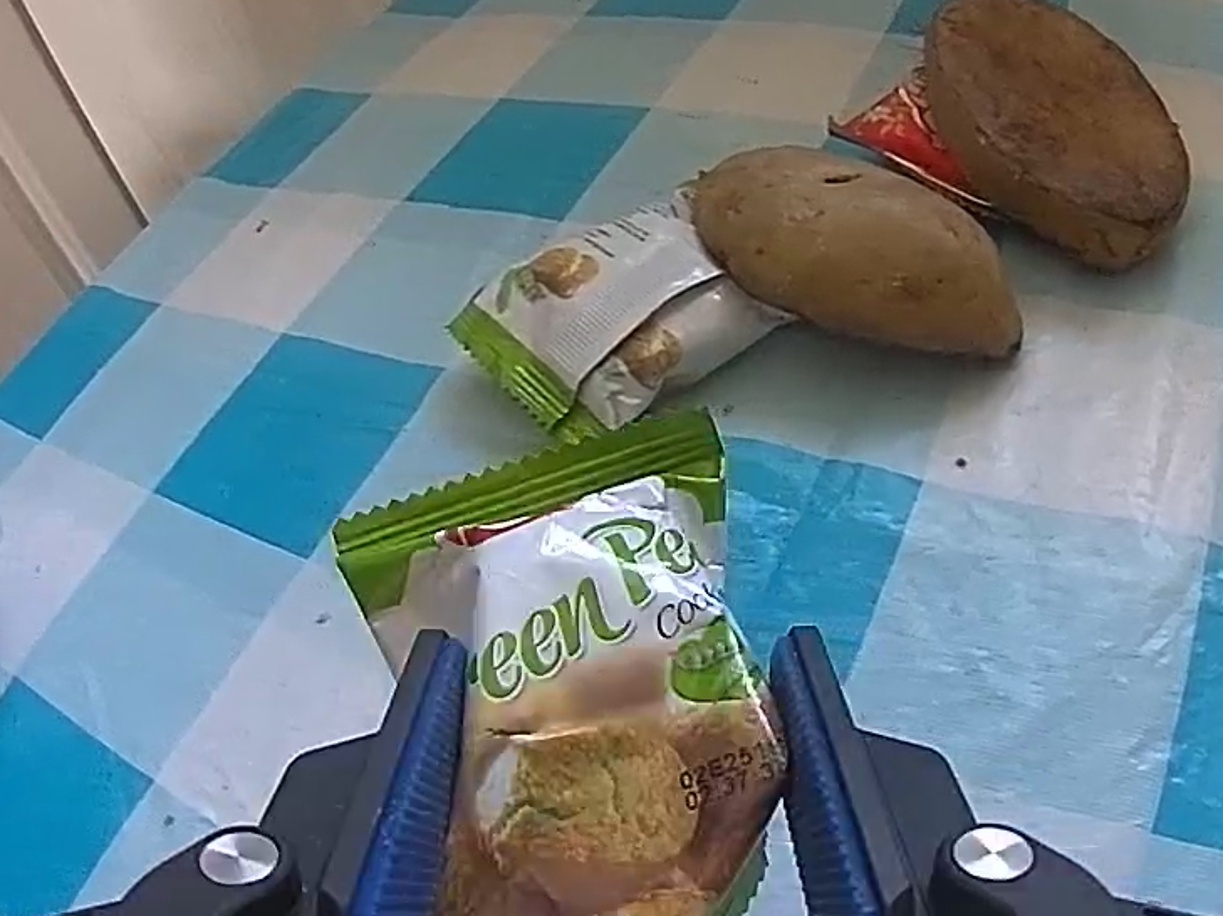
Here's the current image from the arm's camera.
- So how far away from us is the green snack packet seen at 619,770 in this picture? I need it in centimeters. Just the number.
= 10.7
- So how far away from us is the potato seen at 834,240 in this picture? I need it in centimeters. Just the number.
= 19.9
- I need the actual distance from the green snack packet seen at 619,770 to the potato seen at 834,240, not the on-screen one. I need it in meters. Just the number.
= 0.124
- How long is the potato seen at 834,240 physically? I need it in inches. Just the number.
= 2.7
